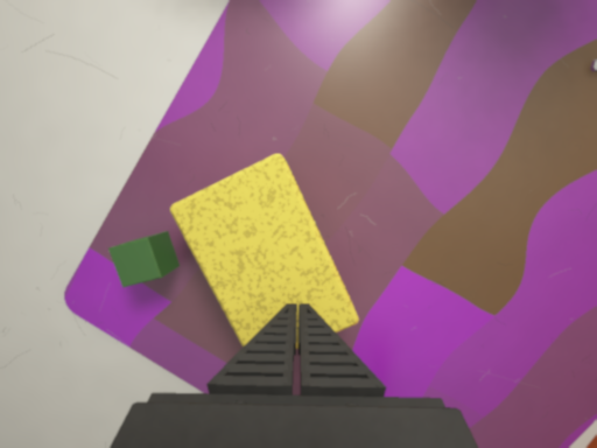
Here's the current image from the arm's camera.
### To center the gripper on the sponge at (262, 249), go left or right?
Left

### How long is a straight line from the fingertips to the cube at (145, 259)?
Approximately 8.7 cm

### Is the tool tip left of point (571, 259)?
Yes

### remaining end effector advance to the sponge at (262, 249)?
Approximately 1.5 cm

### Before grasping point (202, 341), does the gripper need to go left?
Yes

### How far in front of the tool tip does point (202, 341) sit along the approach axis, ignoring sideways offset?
Approximately 2.3 cm

